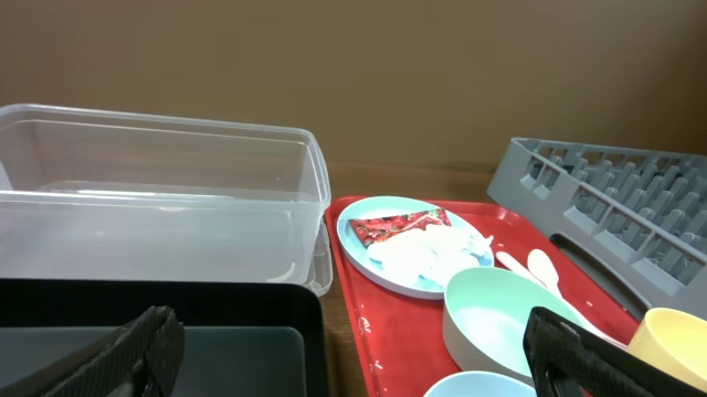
Give me the in-plane correction for aiming the gripper at the small yellow cup at 658,351.
(A) left 0.204 m and down 0.123 m (B) right 0.204 m and up 0.123 m (C) left 0.204 m and up 0.123 m (D) right 0.204 m and down 0.123 m
D
Distance between end-effector fingertips and the red tray at 396,320?
(A) 0.250 m (B) 0.456 m (C) 0.137 m
A
Looking at the image, is the pale green bowl at 492,298 situated on the gripper's left or right?
(A) left (B) right
B
Relative to the gripper, how far over to the left or right is the plate at 373,207?
(A) right 0.025 m (B) left 0.025 m
A
Which way, and how far, should the hand shift sideways to be centered on the black tray at 254,324?
(A) left 0.083 m (B) right 0.083 m
A
How far does the TCP still need to travel forward to reach the level of the plate at 373,207?
(A) 0.348 m (B) 0.239 m (C) 0.507 m
A
